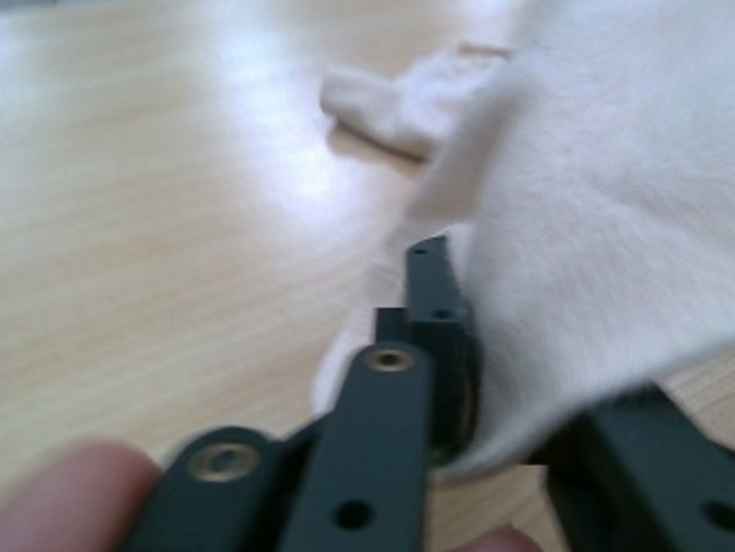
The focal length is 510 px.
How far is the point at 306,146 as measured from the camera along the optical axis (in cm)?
24.5

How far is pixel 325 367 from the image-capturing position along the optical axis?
15.9cm

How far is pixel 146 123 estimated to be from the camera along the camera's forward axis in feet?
0.88

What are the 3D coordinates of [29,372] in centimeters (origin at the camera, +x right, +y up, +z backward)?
(-10.4, -3.0, -16.7)

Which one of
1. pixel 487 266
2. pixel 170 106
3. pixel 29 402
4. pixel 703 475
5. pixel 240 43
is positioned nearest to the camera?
pixel 703 475

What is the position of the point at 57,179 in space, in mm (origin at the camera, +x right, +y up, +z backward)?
(-138, 43, -239)

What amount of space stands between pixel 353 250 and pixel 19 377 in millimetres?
113

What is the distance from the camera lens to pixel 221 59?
319 millimetres

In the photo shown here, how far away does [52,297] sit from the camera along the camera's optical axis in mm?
188

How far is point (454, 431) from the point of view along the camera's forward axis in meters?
0.08

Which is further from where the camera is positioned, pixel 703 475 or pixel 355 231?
pixel 355 231

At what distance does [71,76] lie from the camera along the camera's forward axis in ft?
1.03

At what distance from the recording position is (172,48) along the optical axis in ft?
1.10

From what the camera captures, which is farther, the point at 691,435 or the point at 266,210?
the point at 266,210

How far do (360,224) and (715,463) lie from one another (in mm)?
163

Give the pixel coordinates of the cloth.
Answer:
(675, 205)

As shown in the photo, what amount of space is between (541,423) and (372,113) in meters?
0.19

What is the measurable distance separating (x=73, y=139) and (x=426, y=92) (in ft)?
0.57
